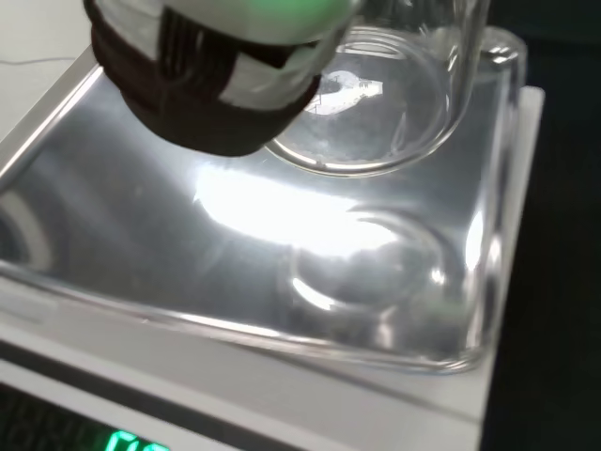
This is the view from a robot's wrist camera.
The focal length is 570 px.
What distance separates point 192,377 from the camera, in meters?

Depth: 0.217 m.

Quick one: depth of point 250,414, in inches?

Estimated at 8.1 in.

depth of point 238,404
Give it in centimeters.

Around 20.9 cm.

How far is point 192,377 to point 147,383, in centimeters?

Somewhere around 1.7 cm.

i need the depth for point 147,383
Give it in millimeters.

Point 147,383 sits about 217 mm away.

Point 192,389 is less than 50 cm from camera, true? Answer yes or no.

Yes.

